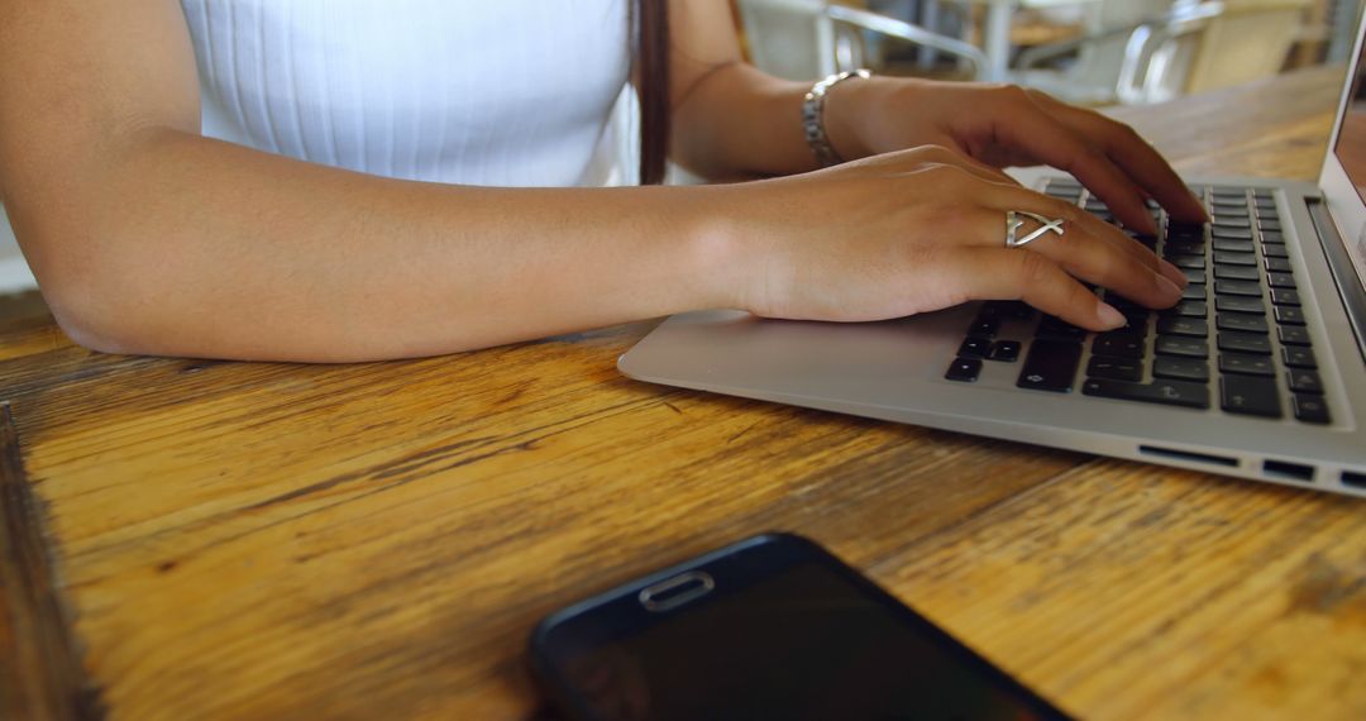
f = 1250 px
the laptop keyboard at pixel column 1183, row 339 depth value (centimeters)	41
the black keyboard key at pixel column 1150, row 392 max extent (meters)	0.04
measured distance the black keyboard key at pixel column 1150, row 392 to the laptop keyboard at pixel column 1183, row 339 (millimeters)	47
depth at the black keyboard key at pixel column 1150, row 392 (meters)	0.37
